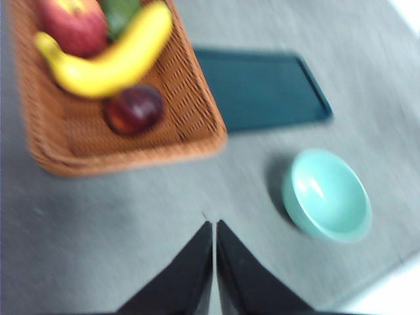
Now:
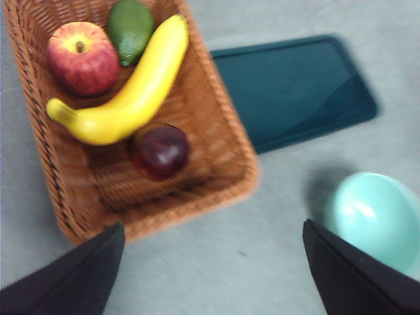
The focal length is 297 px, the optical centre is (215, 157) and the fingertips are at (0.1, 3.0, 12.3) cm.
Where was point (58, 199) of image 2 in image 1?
[33, 125]
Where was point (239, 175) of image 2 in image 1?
[207, 134]
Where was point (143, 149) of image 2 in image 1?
[120, 99]
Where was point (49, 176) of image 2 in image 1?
[27, 103]
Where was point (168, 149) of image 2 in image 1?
[145, 103]
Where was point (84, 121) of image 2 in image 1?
[69, 65]
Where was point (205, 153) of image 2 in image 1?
[177, 121]
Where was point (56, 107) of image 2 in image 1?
[47, 42]
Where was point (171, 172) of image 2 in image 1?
[144, 127]
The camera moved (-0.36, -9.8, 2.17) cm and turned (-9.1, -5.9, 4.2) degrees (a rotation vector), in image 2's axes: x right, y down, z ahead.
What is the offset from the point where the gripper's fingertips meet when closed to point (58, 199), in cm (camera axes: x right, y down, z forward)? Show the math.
In image 1: (33, 125)
Lens distortion: small
Without the rotation = (33, 125) rotated by (9.1, 5.9, -4.2) degrees = (65, 91)
Shift in y = 91 - 199 = -108 px
Pixels from centre = 91 - 157 = -66 px
Depth = (focal length * move down - pixels from centre * move ahead) / shift = (297 * (-9.8) - (-66) * 2.17) / (-108) = (-2910.6 - (-143.22)) / (-108) = -2767.38 / (-108) = 25.6 cm
Right of the camera ~ -13.4 cm
Down from the camera ~ 3.5 cm
From the fingertips = (right, down, depth) - fingertips = (-13.4, 3.5, 25.6) - (0.1, 3.0, 12.3) = (-13.5, 0.5, 13.3) cm
Between the fingers? no
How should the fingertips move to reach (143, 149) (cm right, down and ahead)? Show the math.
In image 1: (120, 99)
Lens distortion: small
Without the rotation = (120, 99) rotated by (9.1, 5.9, -4.2) degrees = (144, 57)
Shift in y = 57 - 149 = -92 px
Pixels from centre = 57 - 157 = -100 px
Depth = (focal length * move down - pixels from centre * move ahead) / shift = (297 * (-9.8) - (-100) * 2.17) / (-92) = (-2910.6 - (-217)) / (-92) = -2693.6 / (-92) = 29.3 cm
Right of the camera = (x - centre x) * depth / focal length = (143 - 215) * 29.3 / 297 = -7.1 cm
Down from the camera = (y - centre y) * depth / focal length = (149 - 157) * 29.3 / 297 = -0.8 cm
From the fingertips = (right, down, depth) - fingertips = (-7.1, -0.8, 29.3) - (0.1, 3.0, 12.3) = (-7.2, -3.8, 17.0) cm
Between the fingers? no
